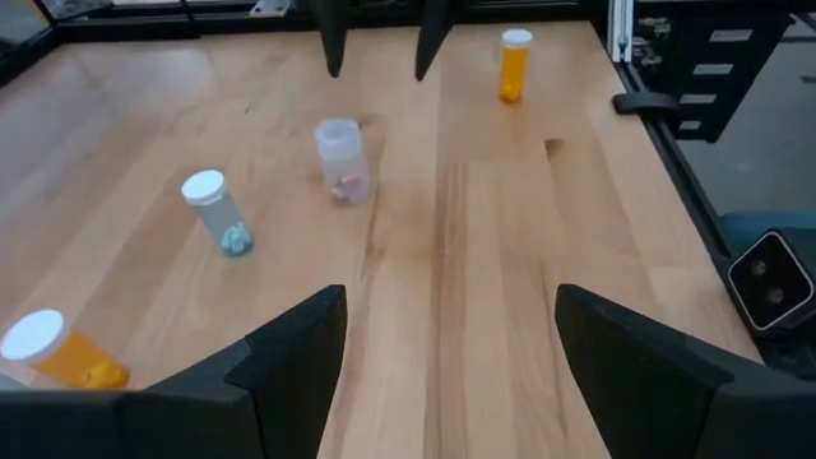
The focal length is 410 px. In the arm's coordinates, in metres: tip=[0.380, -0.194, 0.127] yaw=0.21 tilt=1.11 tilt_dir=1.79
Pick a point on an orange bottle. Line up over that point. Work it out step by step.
Orange bottle: at (513, 66)
Spot straight below the gripper: (437, 454)
Offset right in the image ≈ 0.079 m
Offset up in the image ≈ 0.310 m
Image right, in the arm's axes = (cos(yaw), sin(yaw)) = (cos(0.21), sin(0.21)) = (0.978, 0.208)
Image up, in the arm's axes = (-sin(yaw), cos(yaw)) = (-0.208, 0.978)
Move = offset right * image right + offset up * image up = 0.079 * (0.978, 0.208) + 0.310 * (-0.208, 0.978) = (0.013, 0.320) m
New position = tip + move = (0.380, -0.194) + (0.013, 0.320) = (0.393, 0.126) m
Length of the move = sqrt(0.013^2 + 0.320^2) = 0.320 m
Already lined up (within 0.02 m)? 0.320 >= 0.02, so no
